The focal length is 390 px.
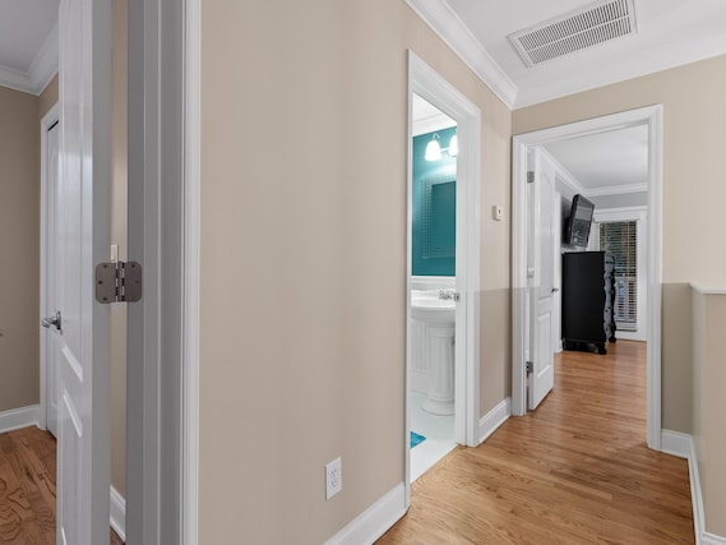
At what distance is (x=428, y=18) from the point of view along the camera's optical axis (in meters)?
1.96

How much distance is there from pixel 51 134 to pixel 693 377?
4.39 meters

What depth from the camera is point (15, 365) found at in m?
2.80

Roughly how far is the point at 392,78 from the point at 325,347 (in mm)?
1211

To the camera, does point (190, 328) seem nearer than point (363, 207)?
Yes

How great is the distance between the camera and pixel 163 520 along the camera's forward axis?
0.95 meters

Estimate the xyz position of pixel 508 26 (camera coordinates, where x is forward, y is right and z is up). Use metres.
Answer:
(2.17, 0.81, 1.37)

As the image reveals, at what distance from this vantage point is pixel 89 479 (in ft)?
2.91

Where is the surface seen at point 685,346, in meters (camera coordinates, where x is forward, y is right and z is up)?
(2.35, 1.95, -0.45)

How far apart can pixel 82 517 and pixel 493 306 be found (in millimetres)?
2435

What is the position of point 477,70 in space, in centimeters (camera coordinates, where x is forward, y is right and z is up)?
(249, 73, 129)

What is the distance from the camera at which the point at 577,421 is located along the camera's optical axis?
9.46 feet

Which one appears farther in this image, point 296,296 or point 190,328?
point 296,296

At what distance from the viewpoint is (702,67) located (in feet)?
7.59

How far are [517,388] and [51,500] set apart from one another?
9.57 ft

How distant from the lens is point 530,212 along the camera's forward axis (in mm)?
3081

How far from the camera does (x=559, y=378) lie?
4.09m

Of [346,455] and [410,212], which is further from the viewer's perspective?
[410,212]

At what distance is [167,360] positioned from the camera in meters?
0.95

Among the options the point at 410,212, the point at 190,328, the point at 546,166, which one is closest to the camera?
the point at 190,328

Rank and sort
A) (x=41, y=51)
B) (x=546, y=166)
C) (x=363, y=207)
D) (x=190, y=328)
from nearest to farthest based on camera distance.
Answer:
(x=190, y=328) < (x=363, y=207) < (x=41, y=51) < (x=546, y=166)

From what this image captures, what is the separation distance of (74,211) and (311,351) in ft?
2.59

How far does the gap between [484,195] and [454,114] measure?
0.56 m
